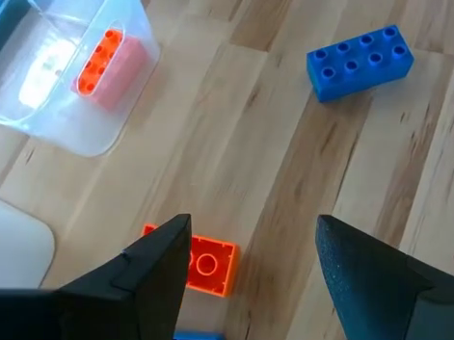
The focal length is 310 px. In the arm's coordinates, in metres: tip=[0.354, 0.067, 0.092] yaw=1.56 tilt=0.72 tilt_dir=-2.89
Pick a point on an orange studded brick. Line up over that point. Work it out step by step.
Orange studded brick: pixel (207, 265)
Spot straight below the gripper: (282, 257)
Offset right in the picture: about -0.045 m
Offset up in the picture: about -0.005 m
Picture right, in the arm's axes = (cos(yaw), sin(yaw)) = (cos(1.56), sin(1.56)) = (0.011, 1.000)
Picture up, in the arm's axes = (-sin(yaw), cos(yaw)) = (-1.000, 0.011)
Move = offset right * picture right + offset up * picture up = -0.045 * (0.011, 1.000) + (-0.005) * (-1.000, 0.011) = (0.005, -0.045) m
Goal = tip + move = (0.354, 0.067) + (0.005, -0.045) = (0.359, 0.022) m
Length of the move = sqrt(0.005^2 + (-0.045)^2) = 0.045 m
Lined up before moving (within 0.02 m)? 0.045 >= 0.02, so no
